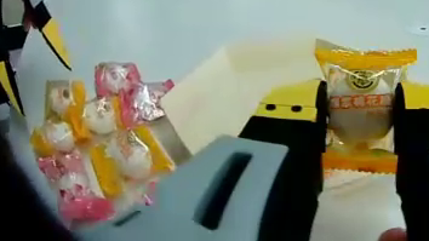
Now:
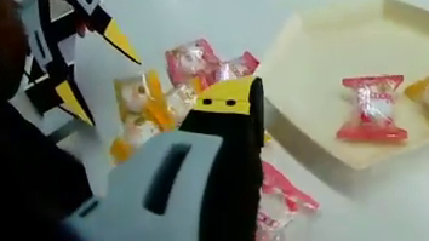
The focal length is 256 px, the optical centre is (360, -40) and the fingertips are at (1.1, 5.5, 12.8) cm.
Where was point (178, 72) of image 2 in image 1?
[102, 85]
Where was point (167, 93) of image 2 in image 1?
[88, 102]
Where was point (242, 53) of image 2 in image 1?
[165, 81]
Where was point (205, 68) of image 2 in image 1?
[125, 86]
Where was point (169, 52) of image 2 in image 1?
[97, 66]
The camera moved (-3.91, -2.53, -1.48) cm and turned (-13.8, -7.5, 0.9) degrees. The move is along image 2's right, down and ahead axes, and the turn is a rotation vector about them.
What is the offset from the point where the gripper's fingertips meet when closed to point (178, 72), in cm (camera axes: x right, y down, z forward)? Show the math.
Same point in image 1: (102, 85)
Lens distortion: too large to triangulate
Estimated depth ≈ 18.9 cm
Right of the camera ≈ -18.1 cm
Down from the camera ≈ 11.1 cm
From the fingertips = (right, down, depth) - fingertips = (-18.1, 11.1, 18.9) - (1.1, 5.5, 12.8) = (-19.2, 5.6, 6.1) cm
Between the fingers? no
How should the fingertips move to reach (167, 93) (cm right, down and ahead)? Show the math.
Same point in image 1: (88, 102)
Lens distortion: too large to triangulate
Estimated depth ≈ 15.5 cm
Right of the camera ≈ -17.1 cm
Down from the camera ≈ 11.9 cm
From the fingertips = (right, down, depth) - fingertips = (-17.1, 11.9, 15.5) - (1.1, 5.5, 12.8) = (-18.2, 6.4, 2.7) cm
Between the fingers? no
